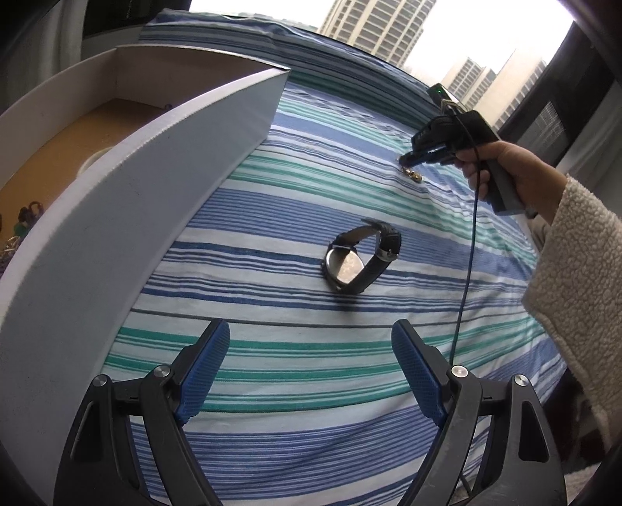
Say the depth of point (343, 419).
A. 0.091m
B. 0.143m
B
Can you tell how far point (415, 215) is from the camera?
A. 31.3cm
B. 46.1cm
A
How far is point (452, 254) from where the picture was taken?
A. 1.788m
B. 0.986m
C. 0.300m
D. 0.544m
C
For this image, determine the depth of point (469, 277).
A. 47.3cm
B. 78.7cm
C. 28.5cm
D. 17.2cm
C
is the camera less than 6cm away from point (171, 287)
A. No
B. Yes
A
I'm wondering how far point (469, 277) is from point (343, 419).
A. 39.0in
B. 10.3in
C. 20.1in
B
